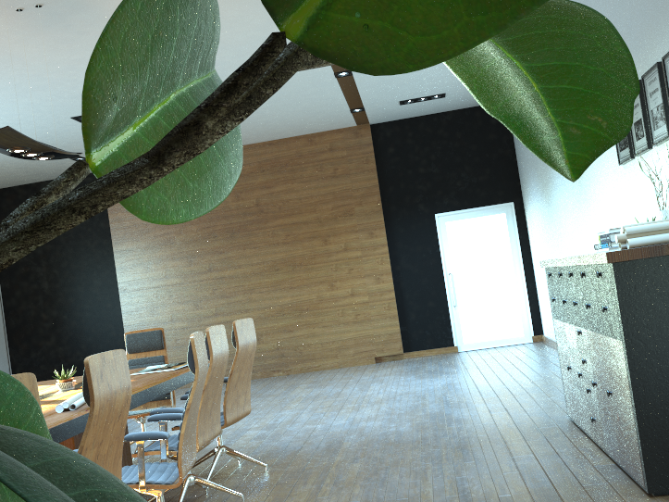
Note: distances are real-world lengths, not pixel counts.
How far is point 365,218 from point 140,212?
491 inches

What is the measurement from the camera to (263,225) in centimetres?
1300

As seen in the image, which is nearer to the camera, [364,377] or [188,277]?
[364,377]

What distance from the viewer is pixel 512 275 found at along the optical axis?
1269 cm

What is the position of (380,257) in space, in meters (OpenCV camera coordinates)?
(0.71, 0.10, 12.79)

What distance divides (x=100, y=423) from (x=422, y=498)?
2.12 metres

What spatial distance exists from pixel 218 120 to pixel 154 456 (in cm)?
727

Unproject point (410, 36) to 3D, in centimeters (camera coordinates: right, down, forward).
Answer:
(3, -8, 33)

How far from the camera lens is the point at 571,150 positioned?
589 mm

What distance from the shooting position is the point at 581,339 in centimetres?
531

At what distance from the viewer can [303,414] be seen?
8.47 metres

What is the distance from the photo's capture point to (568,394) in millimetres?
6164

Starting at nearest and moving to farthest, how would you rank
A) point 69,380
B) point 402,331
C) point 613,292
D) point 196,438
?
point 613,292, point 196,438, point 69,380, point 402,331

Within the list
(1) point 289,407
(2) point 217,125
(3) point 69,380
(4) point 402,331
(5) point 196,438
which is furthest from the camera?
(4) point 402,331

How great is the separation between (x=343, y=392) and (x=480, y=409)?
279cm

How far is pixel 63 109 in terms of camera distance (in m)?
9.29

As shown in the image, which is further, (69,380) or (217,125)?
(69,380)

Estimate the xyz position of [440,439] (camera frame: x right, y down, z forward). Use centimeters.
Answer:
(81, 143, 624)

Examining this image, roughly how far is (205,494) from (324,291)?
7.51m

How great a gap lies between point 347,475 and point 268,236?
7811mm

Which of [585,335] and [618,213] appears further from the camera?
[618,213]

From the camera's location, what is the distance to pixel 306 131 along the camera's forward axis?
12.7 m

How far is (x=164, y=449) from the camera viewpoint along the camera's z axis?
458 cm
